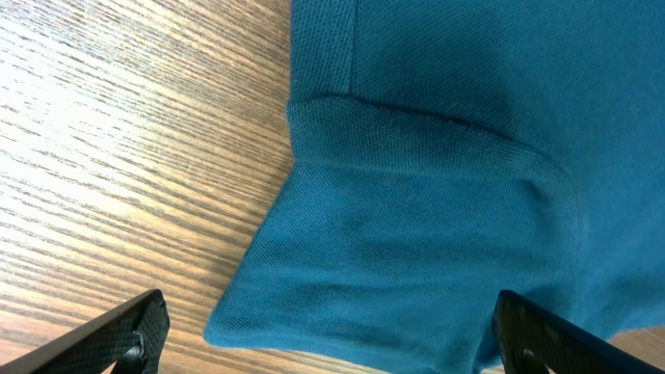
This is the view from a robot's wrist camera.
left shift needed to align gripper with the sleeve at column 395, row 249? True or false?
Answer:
false
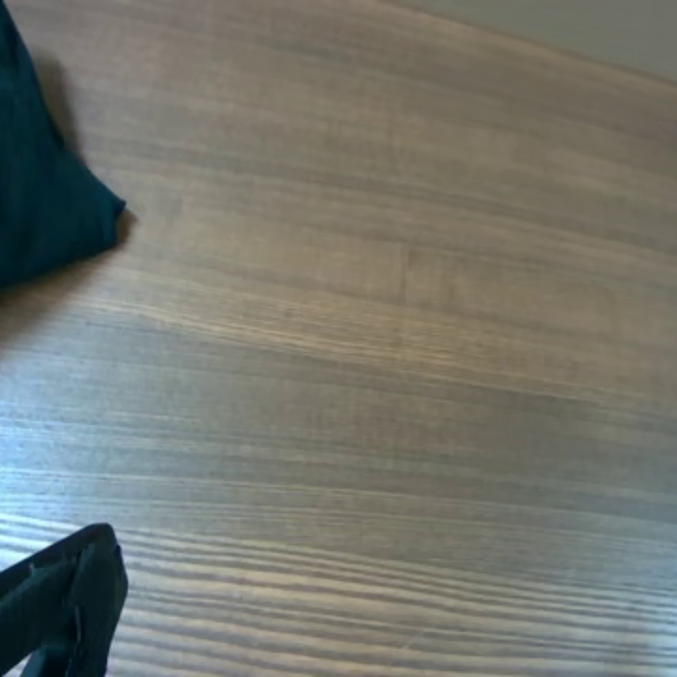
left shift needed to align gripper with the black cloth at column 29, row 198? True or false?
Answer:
true
